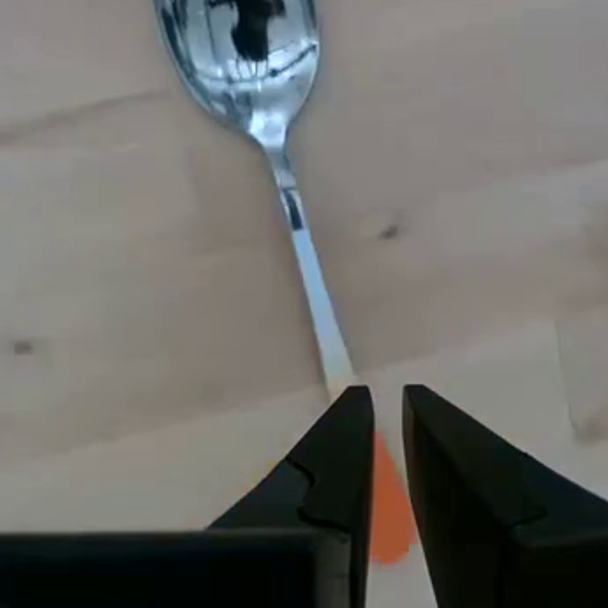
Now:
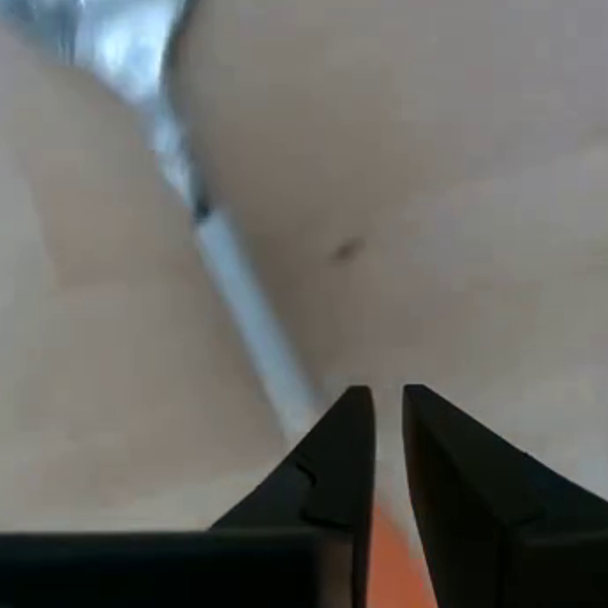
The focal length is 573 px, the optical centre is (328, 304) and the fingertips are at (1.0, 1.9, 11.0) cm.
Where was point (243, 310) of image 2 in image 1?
[314, 286]
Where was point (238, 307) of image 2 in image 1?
[311, 284]
